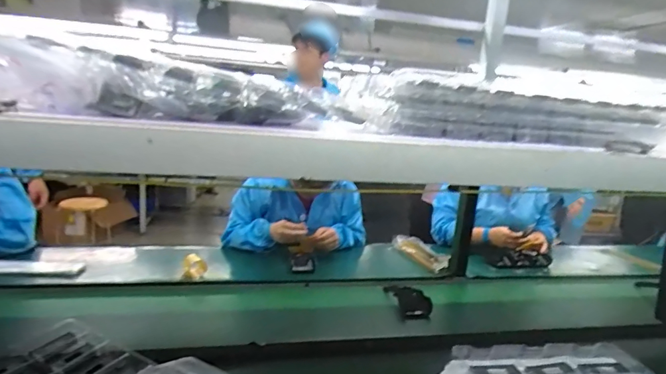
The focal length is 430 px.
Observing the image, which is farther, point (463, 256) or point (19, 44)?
point (463, 256)

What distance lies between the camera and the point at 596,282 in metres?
1.392

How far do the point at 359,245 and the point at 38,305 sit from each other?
3.195 ft

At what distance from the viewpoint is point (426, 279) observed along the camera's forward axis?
1312 mm

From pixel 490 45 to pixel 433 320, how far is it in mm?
770

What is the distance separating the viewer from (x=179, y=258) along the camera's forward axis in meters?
1.302

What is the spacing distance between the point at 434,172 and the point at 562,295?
104.5 cm

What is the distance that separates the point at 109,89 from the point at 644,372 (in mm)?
873

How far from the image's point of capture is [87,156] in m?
0.438

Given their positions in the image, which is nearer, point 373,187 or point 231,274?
point 373,187

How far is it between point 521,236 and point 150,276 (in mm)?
1221

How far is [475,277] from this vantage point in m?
1.332

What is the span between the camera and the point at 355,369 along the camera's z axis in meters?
0.868

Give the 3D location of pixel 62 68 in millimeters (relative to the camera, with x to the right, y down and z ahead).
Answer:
(-332, -146, 525)

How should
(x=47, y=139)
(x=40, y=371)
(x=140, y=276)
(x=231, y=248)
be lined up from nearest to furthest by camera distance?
(x=47, y=139)
(x=40, y=371)
(x=140, y=276)
(x=231, y=248)

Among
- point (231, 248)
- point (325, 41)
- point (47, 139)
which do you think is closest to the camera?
point (47, 139)

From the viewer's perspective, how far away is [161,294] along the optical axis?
43.30 inches

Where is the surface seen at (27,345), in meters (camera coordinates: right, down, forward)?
(-0.572, 0.296, 0.800)

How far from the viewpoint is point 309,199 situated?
4.837 ft

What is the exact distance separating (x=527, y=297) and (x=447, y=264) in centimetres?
25.4

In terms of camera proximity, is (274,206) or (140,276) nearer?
(140,276)

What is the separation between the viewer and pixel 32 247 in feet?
4.363

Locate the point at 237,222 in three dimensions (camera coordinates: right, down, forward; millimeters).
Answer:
(-339, 125, 1509)
